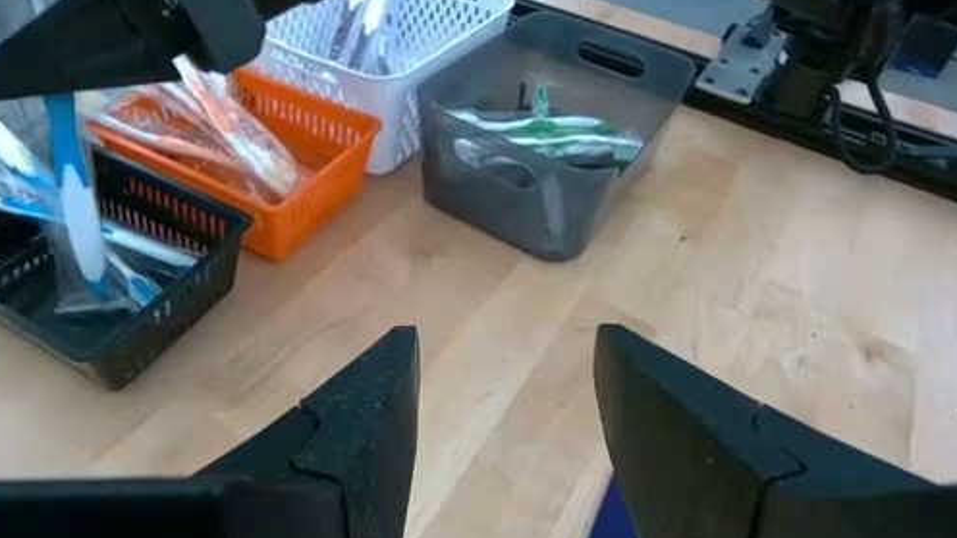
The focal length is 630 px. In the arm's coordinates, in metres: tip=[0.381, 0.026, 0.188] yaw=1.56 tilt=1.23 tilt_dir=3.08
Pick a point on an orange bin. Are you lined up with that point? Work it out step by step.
Orange bin: at (218, 128)
Where the gripper would land if lowered vertically: below the image
Gap right in the image ≈ -0.138 m
Gap up in the image ≈ 0.277 m
Image right, in the arm's axes = (cos(yaw), sin(yaw)) = (cos(1.56), sin(1.56)) = (0.011, 1.000)
Image up, in the arm's axes = (-sin(yaw), cos(yaw)) = (-1.000, 0.011)
Move = gap right · image right + gap up · image up = -0.138 · (0.011, 1.000) + 0.277 · (-1.000, 0.011) = (-0.279, -0.135) m
Goal = tip + move = (0.381, 0.026) + (-0.279, -0.135) = (0.102, -0.109) m
Distance to move = √((-0.279)² + (-0.135)²) = 0.310 m
Lined up (within 0.02 m)? 0.310 ≥ 0.02, so no
